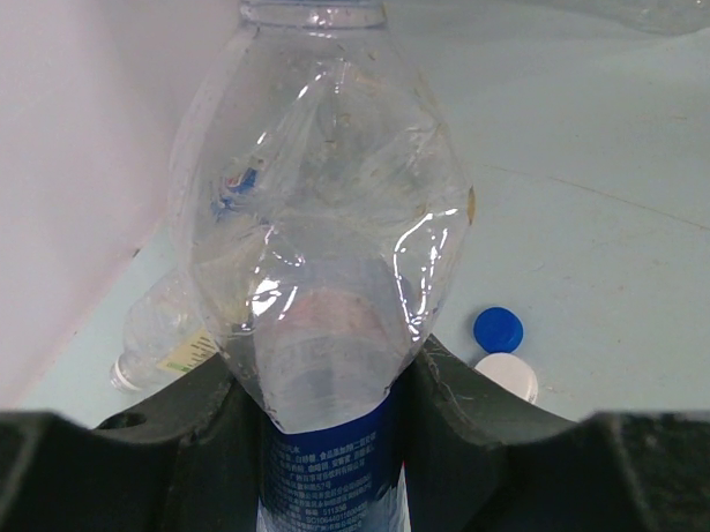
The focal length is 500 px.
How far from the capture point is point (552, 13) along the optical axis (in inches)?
16.90

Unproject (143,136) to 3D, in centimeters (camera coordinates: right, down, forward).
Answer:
(-26.5, -16.2, 61.2)

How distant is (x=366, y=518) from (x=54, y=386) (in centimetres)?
65.7

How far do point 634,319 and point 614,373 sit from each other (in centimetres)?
3.4

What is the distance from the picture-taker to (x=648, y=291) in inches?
11.54

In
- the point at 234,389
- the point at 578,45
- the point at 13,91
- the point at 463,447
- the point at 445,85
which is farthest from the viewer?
the point at 13,91

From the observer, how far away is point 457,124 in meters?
0.433

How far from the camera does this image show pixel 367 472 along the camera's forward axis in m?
0.102

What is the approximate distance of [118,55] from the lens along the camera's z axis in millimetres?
558

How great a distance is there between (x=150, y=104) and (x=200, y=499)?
0.627 meters

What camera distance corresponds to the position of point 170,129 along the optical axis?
0.627 meters

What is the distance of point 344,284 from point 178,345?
0.363 meters

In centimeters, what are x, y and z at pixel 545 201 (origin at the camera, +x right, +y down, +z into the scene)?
(13.5, -4.6, 35.5)

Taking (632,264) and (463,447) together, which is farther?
(632,264)

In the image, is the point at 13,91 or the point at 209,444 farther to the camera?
the point at 13,91

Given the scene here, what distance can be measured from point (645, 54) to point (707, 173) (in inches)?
4.49

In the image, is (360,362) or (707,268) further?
(707,268)

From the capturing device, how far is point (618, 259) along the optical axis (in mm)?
310

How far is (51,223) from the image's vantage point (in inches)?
23.46

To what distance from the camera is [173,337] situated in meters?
0.425

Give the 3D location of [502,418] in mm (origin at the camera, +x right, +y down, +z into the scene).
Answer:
(22, 22, 73)

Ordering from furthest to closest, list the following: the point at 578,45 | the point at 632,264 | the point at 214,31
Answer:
the point at 214,31 > the point at 578,45 > the point at 632,264

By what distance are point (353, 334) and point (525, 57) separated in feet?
1.347
